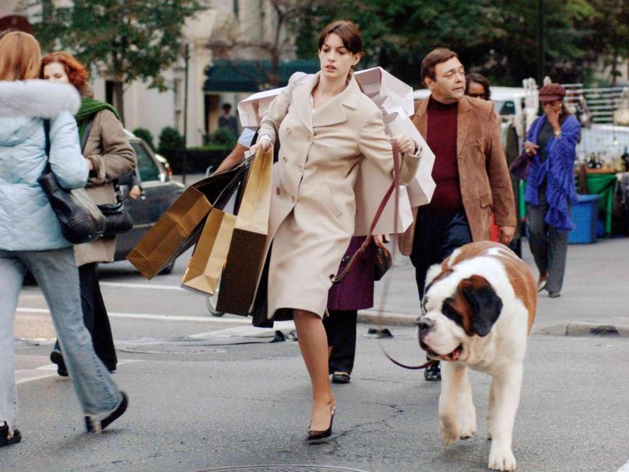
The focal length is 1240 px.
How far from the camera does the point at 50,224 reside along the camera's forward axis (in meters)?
5.84

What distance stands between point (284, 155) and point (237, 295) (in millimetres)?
736

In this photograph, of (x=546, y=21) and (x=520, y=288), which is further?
(x=546, y=21)

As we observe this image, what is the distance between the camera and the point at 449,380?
577cm

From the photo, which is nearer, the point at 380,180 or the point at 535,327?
the point at 380,180

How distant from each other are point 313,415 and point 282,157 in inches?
50.6

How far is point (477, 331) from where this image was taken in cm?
524

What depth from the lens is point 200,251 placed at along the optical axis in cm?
604

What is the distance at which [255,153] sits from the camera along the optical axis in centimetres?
613

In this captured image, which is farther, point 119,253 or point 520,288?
point 119,253

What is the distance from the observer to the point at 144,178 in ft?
50.5

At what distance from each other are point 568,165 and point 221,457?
757 centimetres

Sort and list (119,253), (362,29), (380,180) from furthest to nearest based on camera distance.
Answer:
1. (362,29)
2. (119,253)
3. (380,180)

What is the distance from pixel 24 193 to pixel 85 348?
2.71 feet

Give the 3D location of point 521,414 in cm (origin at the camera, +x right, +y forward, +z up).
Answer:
(112, 668, -96)

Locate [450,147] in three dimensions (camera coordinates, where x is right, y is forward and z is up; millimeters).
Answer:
(812, 7412, 527)

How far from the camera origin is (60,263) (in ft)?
19.5

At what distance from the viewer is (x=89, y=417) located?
6.20 m

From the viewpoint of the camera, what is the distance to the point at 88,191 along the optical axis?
7.40 metres

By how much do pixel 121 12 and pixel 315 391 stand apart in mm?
21207

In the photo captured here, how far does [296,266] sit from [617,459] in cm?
175

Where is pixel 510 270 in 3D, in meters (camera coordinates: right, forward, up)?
(0.89, 5.62, -0.16)

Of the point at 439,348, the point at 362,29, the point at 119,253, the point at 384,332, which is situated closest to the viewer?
the point at 439,348
